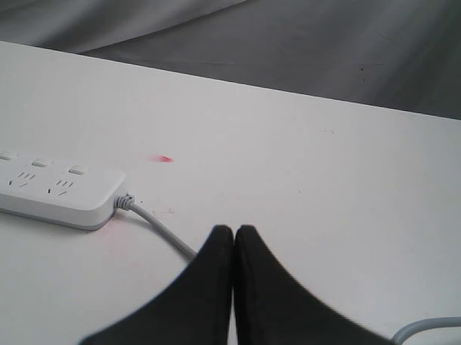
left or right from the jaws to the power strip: Left
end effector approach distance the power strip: 234 millimeters
